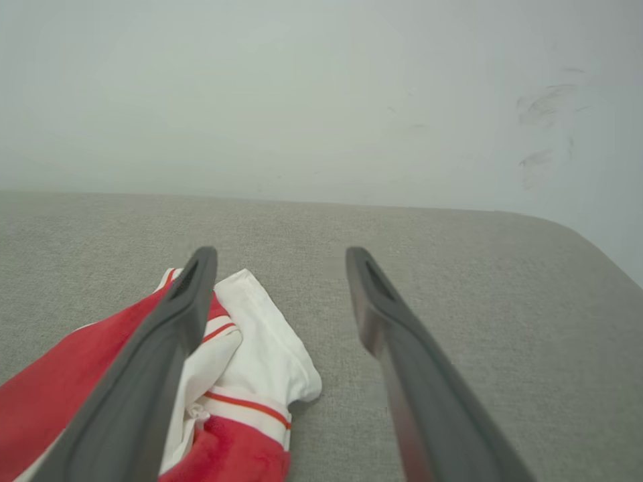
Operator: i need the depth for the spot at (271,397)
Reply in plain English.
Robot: From the lens, the spot at (271,397) is about 19.1 cm away.
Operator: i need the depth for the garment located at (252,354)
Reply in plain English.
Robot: From the lens, the garment located at (252,354) is about 23.1 cm away.
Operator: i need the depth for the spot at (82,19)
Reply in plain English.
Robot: From the lens, the spot at (82,19) is about 45.6 cm away.
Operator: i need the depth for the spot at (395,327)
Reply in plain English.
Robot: From the lens, the spot at (395,327) is about 7.9 cm away.
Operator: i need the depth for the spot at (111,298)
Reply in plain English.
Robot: From the lens, the spot at (111,298) is about 27.1 cm away.
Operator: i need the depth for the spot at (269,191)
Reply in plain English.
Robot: From the lens, the spot at (269,191) is about 62.4 cm away.
